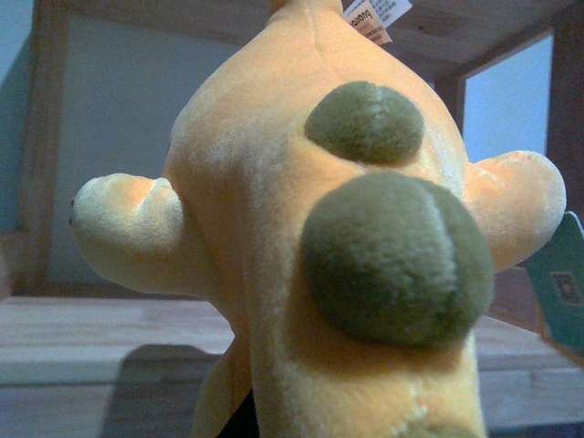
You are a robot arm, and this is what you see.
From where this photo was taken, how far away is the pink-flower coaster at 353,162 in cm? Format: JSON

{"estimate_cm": null}

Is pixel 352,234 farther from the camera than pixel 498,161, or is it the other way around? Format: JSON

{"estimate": "pixel 498,161"}

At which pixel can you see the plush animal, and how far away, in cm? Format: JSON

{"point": [347, 245], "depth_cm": 4.8}

